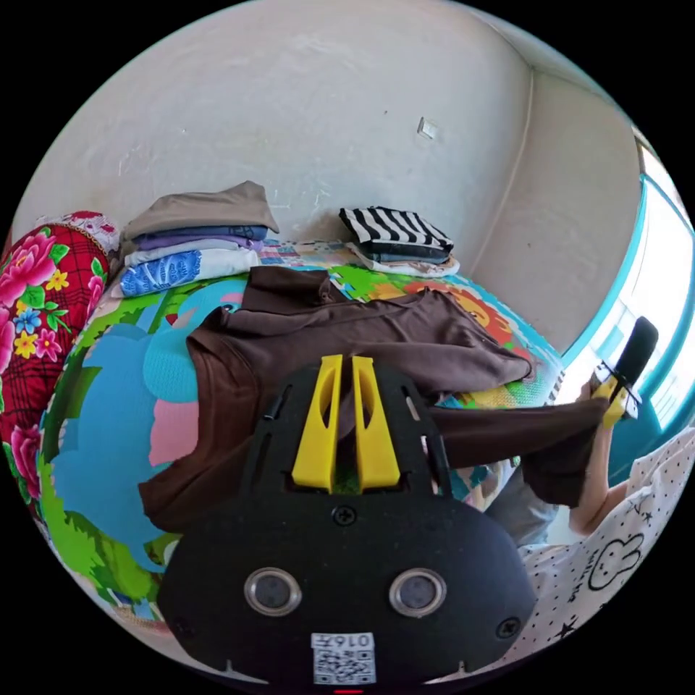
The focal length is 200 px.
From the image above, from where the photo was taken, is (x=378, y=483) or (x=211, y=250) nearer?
(x=378, y=483)

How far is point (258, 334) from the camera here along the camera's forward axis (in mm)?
326

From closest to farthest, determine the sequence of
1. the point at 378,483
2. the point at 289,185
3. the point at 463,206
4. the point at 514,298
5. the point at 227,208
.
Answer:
the point at 378,483
the point at 227,208
the point at 289,185
the point at 463,206
the point at 514,298

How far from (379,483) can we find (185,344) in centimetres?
39.2

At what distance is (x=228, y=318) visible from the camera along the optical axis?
0.296m

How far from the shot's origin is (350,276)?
63.2 cm

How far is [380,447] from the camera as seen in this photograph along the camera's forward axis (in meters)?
0.071

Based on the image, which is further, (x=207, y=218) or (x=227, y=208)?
(x=227, y=208)

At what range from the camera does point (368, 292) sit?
0.567 m

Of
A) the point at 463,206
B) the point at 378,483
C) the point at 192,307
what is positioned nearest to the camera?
the point at 378,483

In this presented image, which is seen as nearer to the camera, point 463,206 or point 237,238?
point 237,238

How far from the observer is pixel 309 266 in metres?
0.659

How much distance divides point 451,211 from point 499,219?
2.222 ft

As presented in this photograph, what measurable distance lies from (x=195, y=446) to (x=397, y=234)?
0.785 meters

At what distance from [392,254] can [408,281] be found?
0.118 m

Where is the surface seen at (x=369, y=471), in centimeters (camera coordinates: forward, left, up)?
(6.3, -0.7, -4.0)

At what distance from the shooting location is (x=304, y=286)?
43.5 cm

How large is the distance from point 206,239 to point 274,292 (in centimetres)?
27.3

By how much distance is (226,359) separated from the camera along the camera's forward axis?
28.5 centimetres

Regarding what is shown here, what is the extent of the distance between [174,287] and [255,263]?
24.2 cm

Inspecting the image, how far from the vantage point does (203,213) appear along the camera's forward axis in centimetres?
39.0

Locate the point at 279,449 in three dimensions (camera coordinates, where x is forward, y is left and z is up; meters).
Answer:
(0.068, 0.026, -0.035)

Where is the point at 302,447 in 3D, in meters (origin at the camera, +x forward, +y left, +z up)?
(0.070, 0.017, -0.034)
